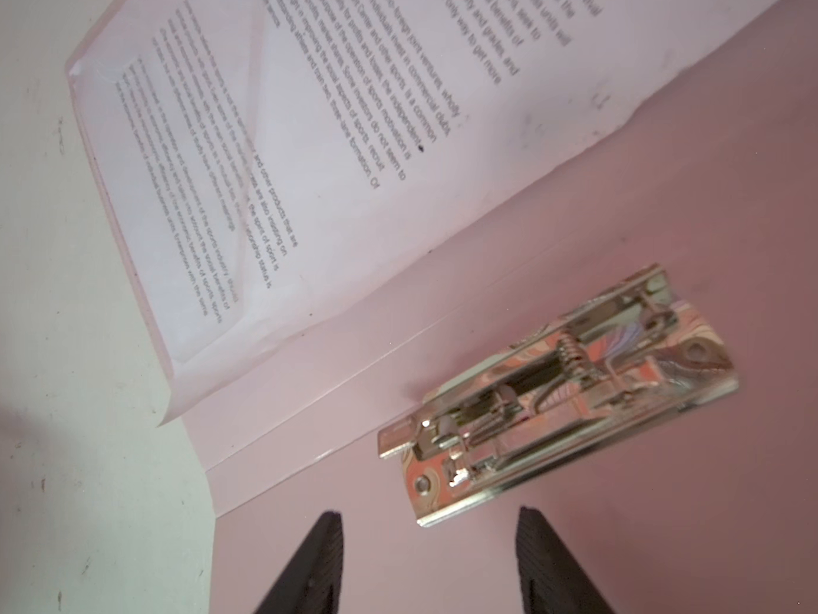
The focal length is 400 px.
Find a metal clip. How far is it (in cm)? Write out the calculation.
Location: (628, 360)
Edges: (405, 484), (705, 321)
Size in the image = sqrt((705 - 405)**2 + (484 - 321)**2) = 341 px
Real size ~ 10.0 cm
Distance = focal length * real size / size in the image = 400 * 10.0 / 341 = 11.7 cm
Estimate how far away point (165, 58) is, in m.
0.203
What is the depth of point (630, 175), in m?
0.119
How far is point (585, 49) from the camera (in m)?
0.124
